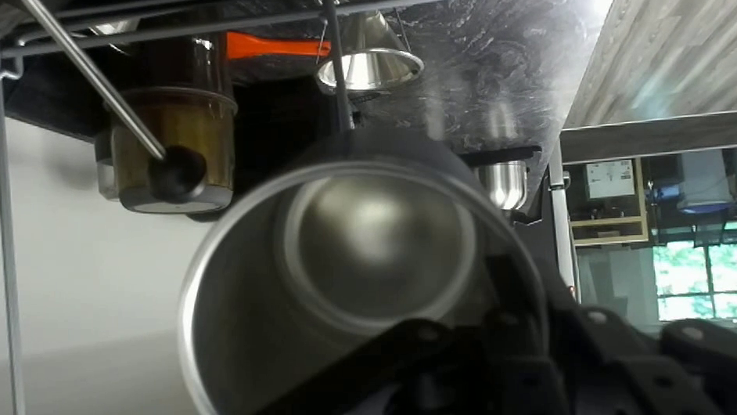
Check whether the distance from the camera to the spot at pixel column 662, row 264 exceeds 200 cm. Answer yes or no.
yes
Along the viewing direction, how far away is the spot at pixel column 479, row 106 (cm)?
102.5
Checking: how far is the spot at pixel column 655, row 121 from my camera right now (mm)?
4931
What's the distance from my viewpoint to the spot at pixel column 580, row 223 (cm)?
542.0
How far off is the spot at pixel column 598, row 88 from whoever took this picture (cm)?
405.9
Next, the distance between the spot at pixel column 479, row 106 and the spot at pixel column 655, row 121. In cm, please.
459.4
